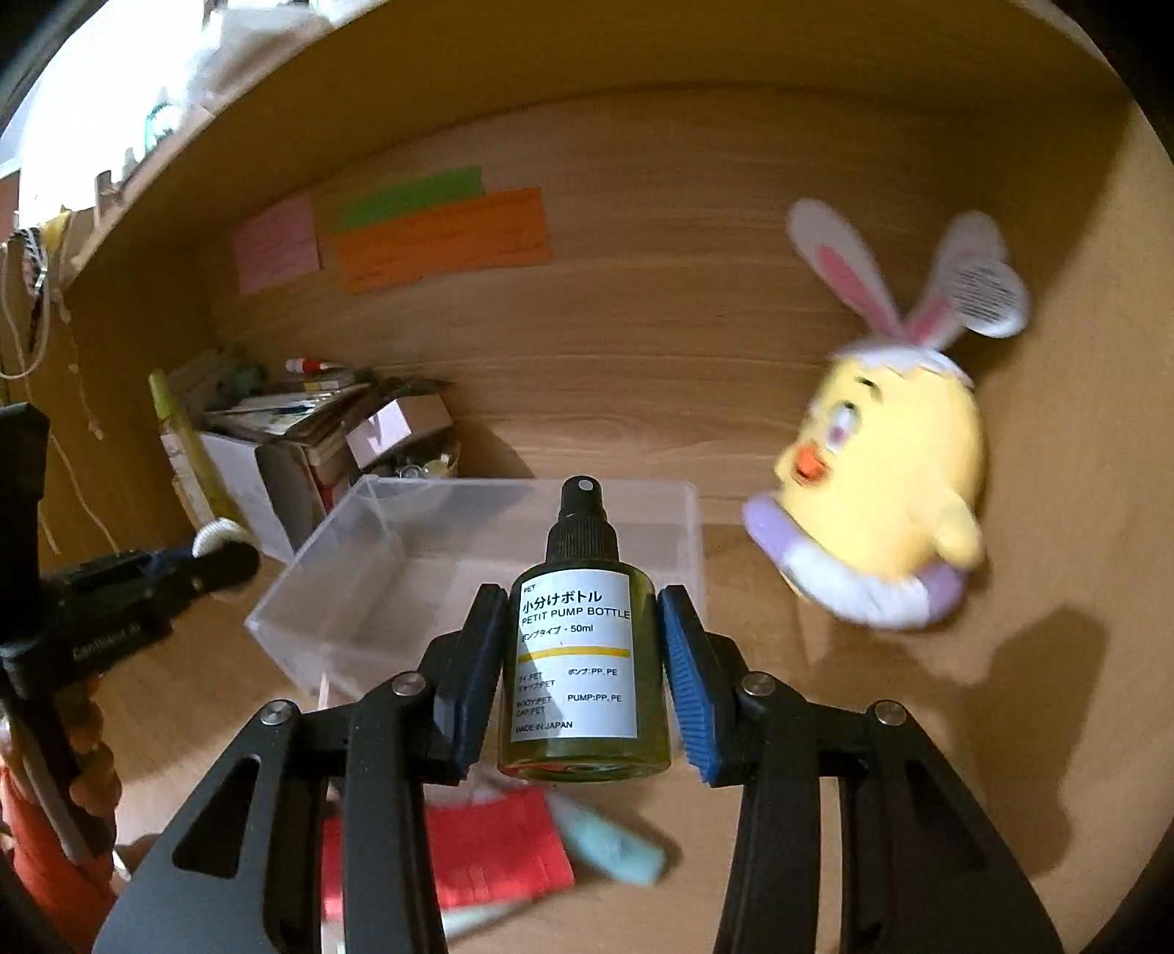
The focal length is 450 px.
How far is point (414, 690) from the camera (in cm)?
7.4
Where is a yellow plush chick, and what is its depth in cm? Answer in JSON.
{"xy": [882, 472], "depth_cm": 20.0}
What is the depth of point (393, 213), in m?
0.316
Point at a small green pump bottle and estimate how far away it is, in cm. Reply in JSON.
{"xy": [580, 674], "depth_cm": 8.8}
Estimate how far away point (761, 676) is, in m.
0.078
